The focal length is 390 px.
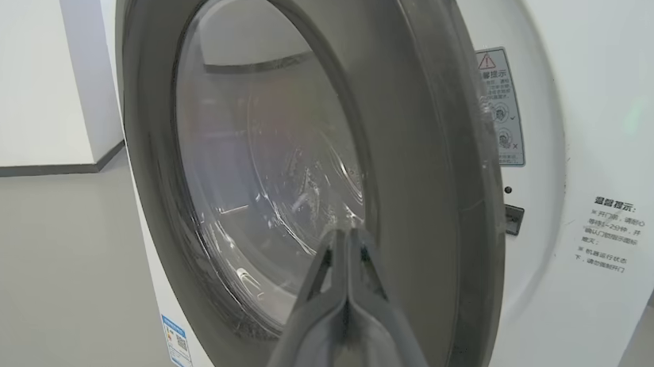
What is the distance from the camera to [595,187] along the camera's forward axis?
230mm

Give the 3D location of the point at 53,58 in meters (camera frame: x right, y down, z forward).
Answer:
(-0.875, -0.401, 1.237)

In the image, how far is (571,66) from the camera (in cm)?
21.8

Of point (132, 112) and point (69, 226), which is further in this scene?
point (69, 226)

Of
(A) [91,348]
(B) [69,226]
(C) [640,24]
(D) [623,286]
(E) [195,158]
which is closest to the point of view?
(C) [640,24]

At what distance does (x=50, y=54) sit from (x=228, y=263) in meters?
1.203

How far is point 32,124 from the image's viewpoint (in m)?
1.318

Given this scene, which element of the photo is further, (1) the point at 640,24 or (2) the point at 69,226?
(2) the point at 69,226

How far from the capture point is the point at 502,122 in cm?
26.2

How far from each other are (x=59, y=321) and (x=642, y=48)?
3.376 feet

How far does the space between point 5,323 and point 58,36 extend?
0.862 metres

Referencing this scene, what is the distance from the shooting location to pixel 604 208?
230 mm

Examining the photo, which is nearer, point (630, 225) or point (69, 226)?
point (630, 225)

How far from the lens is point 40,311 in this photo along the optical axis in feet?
2.792

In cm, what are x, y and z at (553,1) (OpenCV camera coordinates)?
(12.6, -10.2, 21.2)

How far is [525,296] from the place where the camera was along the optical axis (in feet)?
0.940

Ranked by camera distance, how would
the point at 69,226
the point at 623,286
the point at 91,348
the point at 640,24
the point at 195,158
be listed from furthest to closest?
the point at 69,226
the point at 91,348
the point at 195,158
the point at 623,286
the point at 640,24

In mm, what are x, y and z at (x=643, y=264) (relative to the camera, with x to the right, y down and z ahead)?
(188, 48, 227)

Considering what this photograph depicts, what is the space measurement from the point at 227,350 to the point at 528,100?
0.390 m

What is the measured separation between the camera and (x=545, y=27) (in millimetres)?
219

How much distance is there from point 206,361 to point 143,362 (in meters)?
0.190

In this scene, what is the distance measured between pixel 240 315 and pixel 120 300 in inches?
23.64

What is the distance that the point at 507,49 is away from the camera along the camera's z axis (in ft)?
0.798
